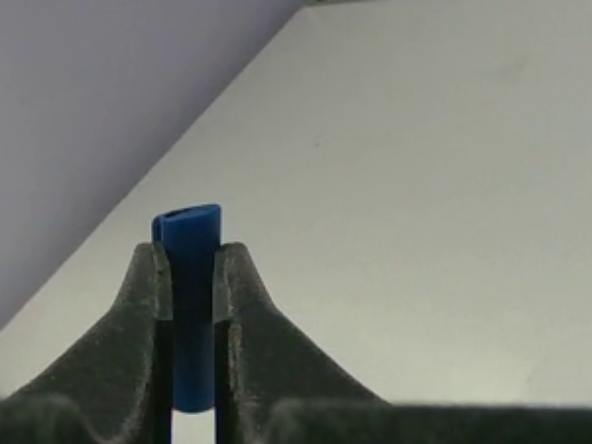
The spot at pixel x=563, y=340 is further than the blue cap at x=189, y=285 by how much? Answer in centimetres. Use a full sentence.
Relative to the camera, the spot at pixel x=563, y=340 is deeper than the blue cap at x=189, y=285 by 30.6 centimeters.
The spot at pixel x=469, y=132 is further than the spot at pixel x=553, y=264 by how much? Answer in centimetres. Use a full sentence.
Relative to the camera, the spot at pixel x=469, y=132 is deeper than the spot at pixel x=553, y=264 by 13.3 centimeters.
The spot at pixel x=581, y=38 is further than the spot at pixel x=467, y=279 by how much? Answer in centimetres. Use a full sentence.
Relative to the camera, the spot at pixel x=581, y=38 is deeper than the spot at pixel x=467, y=279 by 11.7 centimeters.
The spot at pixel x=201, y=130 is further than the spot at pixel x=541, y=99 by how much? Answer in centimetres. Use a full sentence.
Relative to the camera, the spot at pixel x=201, y=130 is deeper than the spot at pixel x=541, y=99 by 28.8 centimeters.
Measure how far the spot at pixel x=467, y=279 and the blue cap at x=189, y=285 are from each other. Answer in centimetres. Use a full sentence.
The vector from the spot at pixel x=467, y=279 to the blue cap at x=189, y=285 has a length of 39.2 centimeters.
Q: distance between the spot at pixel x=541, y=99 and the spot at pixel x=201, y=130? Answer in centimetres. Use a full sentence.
The vector from the spot at pixel x=541, y=99 to the spot at pixel x=201, y=130 has a length of 40.8 centimeters.
